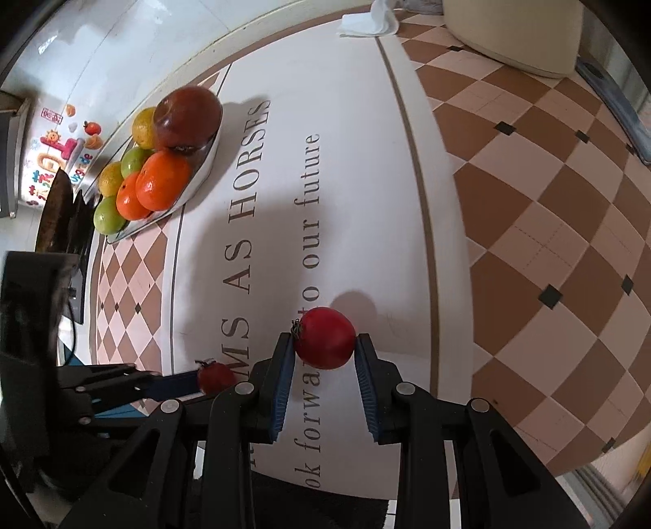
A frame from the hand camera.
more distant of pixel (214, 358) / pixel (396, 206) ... pixel (214, 358)
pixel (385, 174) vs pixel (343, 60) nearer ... pixel (385, 174)
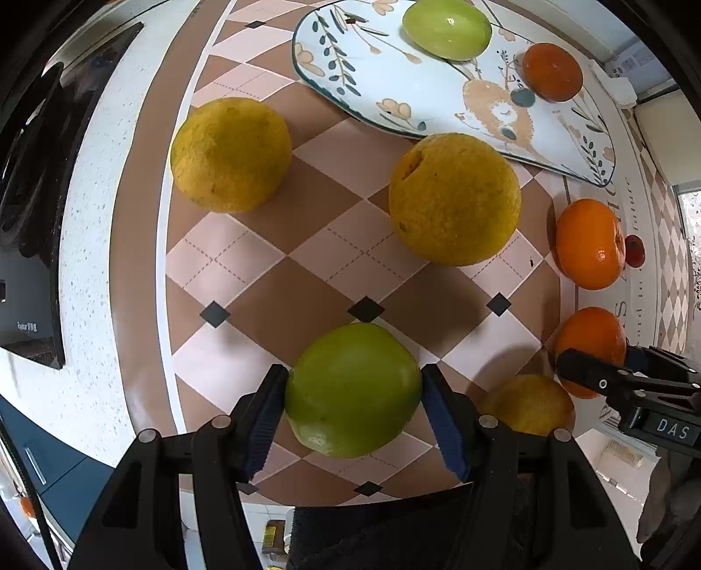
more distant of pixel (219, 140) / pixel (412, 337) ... pixel (412, 337)
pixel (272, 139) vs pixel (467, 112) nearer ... pixel (272, 139)
